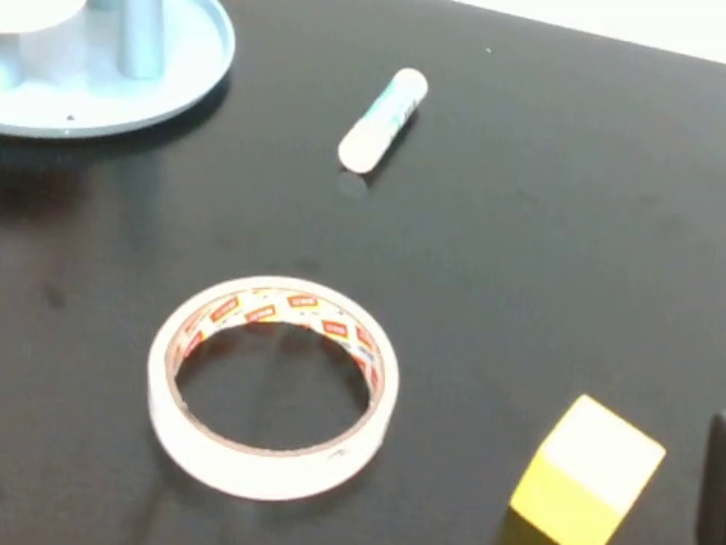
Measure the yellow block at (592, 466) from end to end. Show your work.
Real span ≈ 4.8 cm
Opposite edges: (545, 535), (624, 420)
Apparent span = √((624 - 545)² + (535 - 420)²) = 140 px
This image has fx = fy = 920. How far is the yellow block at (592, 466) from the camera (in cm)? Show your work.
Distance from the camera = focal length × real span / apparent span = 920 × 4.8 / 140 = 31.5 cm
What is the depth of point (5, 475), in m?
0.304
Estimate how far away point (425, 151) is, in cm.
47.9
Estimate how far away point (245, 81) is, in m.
0.496
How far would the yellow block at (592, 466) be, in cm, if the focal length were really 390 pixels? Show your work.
Distance from the camera = focal length × real span / apparent span = 390 × 4.8 / 140 = 13.4 cm
